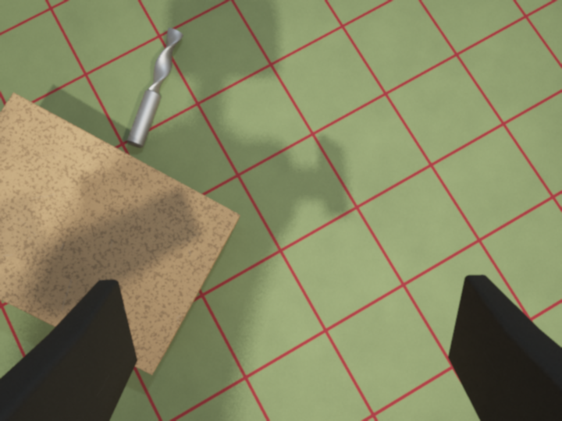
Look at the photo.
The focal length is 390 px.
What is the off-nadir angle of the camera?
8°
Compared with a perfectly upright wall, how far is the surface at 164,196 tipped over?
82°
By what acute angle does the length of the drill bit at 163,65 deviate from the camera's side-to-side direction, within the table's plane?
73°
